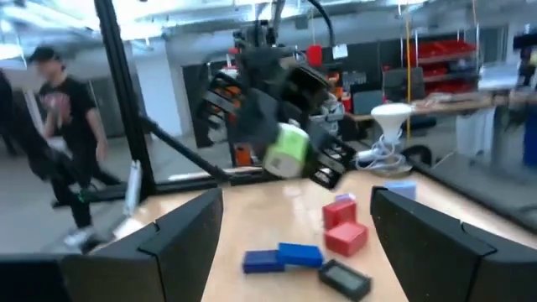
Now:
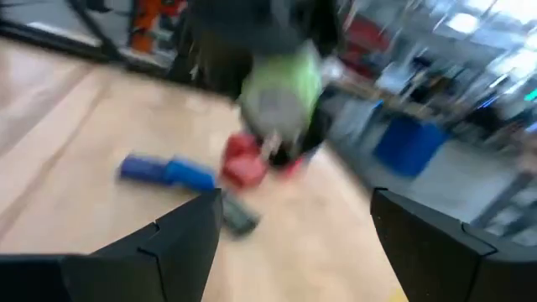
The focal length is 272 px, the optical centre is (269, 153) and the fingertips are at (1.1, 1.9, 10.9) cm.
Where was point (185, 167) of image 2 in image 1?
[292, 246]
